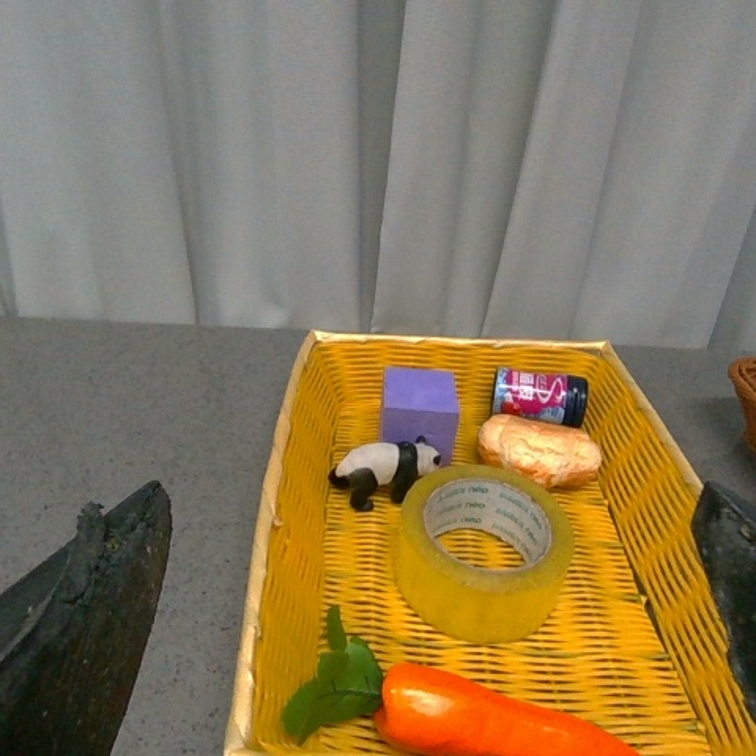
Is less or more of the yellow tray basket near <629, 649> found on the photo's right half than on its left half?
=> more
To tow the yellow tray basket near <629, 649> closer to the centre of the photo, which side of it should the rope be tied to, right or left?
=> left
